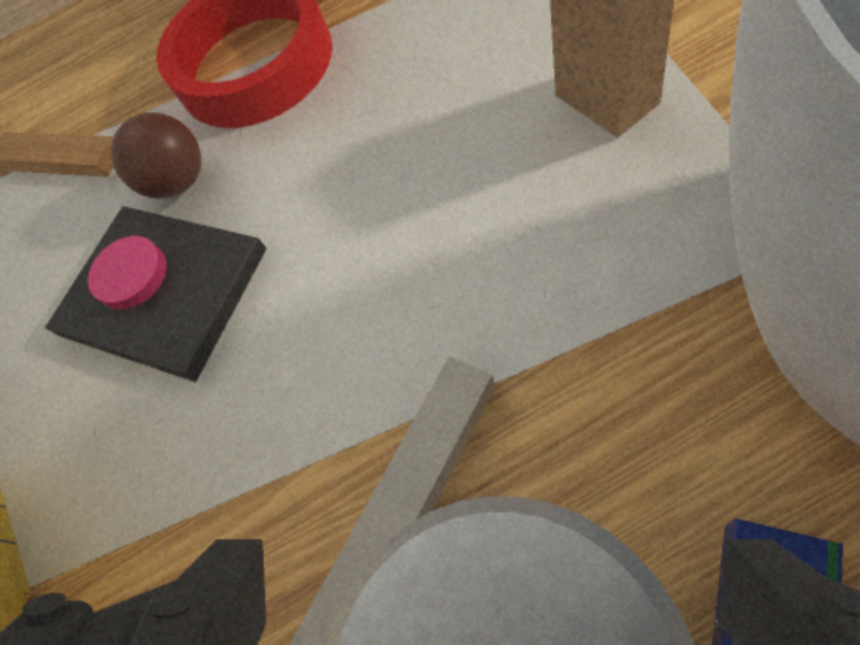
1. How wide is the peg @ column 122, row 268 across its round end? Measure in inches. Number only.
1.4
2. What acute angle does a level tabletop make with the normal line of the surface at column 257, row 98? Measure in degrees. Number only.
0
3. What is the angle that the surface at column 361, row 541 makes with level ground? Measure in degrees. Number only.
0
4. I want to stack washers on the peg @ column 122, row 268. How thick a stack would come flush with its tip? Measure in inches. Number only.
0.3
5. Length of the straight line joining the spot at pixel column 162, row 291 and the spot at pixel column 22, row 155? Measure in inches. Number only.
5.9
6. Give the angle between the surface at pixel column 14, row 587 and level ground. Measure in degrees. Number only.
90
